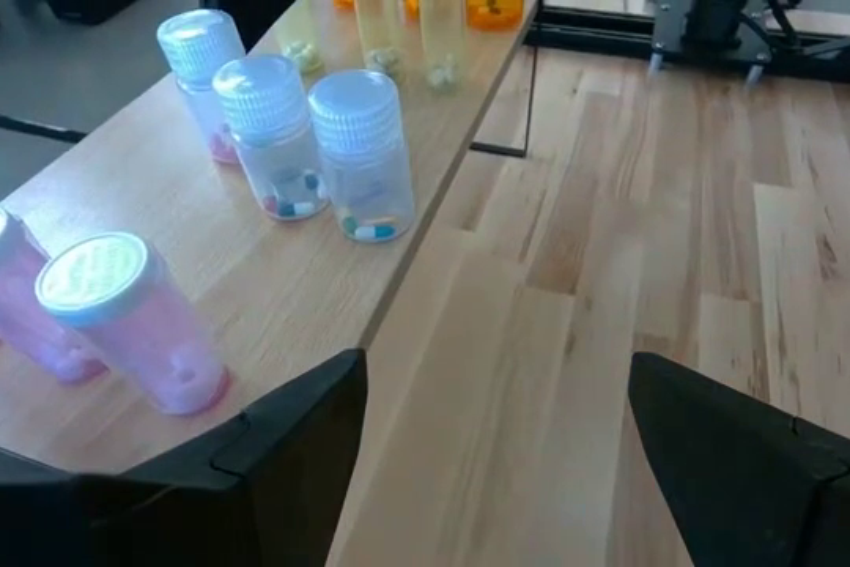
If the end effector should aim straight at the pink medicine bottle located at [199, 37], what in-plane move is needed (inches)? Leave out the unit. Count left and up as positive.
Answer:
[4.9, 3.2]
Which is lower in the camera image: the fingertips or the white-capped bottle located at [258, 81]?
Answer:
the fingertips
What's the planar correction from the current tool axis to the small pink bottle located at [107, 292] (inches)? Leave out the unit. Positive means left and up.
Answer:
[3.8, 0.5]
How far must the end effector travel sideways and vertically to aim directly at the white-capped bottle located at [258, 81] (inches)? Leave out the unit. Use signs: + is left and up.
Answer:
[3.4, 2.5]
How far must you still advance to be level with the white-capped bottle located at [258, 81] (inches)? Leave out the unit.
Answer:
4.2
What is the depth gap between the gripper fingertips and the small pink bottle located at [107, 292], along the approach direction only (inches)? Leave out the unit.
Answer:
0.7
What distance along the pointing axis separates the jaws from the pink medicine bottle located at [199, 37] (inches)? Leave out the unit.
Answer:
5.6
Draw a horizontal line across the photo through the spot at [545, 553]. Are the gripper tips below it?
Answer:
no
